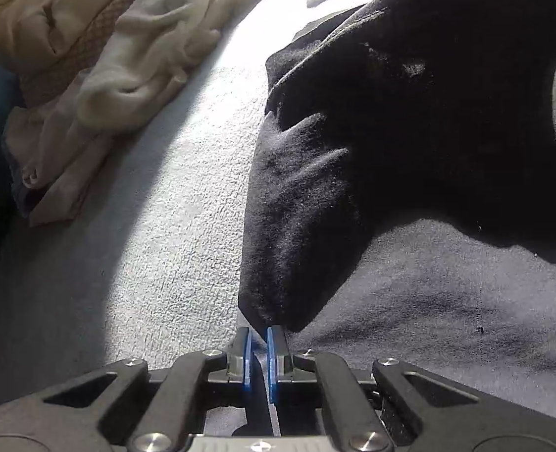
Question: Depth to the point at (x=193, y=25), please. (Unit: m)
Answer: 0.37

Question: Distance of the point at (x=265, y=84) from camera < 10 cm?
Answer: no

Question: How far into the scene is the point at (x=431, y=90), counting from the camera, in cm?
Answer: 12

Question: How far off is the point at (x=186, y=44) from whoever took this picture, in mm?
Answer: 383

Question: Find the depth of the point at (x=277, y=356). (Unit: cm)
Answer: 10

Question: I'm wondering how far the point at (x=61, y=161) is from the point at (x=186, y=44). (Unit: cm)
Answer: 21

